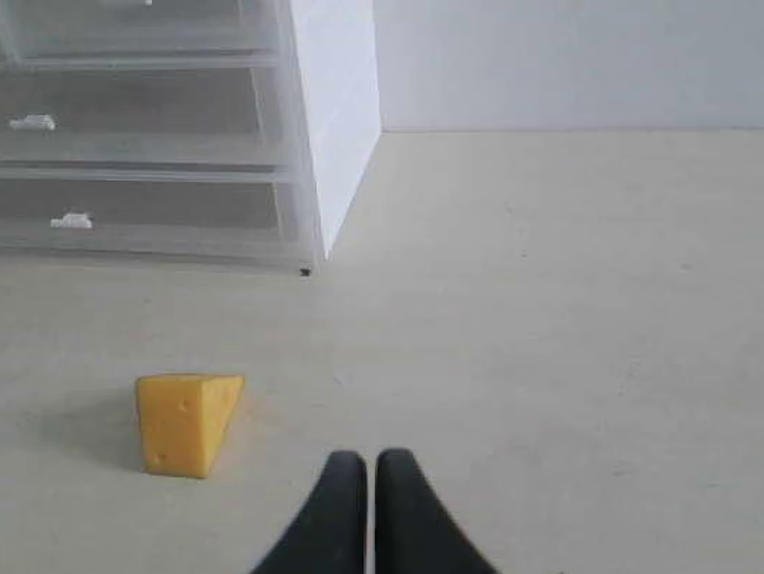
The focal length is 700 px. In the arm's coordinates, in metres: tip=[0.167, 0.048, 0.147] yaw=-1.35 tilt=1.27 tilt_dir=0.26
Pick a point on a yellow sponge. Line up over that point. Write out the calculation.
Yellow sponge: pixel (188, 418)
Going straight down, the gripper lands: below the picture
Offset right in the picture ≈ -0.102 m
Offset up in the picture ≈ 0.160 m
Picture right, in the arm's axes = (cos(yaw), sin(yaw)) = (cos(-1.35), sin(-1.35)) = (0.219, -0.976)
Picture up, in the arm's axes = (-sin(yaw), cos(yaw)) = (0.976, 0.219)
Move = offset right * picture right + offset up * picture up = -0.102 * (0.219, -0.976) + 0.160 * (0.976, 0.219) = (0.134, 0.135) m
Goal = tip + move = (0.167, 0.048) + (0.134, 0.135) = (0.301, 0.183) m
Distance to move = sqrt(0.134^2 + 0.135^2) = 0.190 m
Lined up to begin with (within 0.02 m)? 0.190 >= 0.02, so no
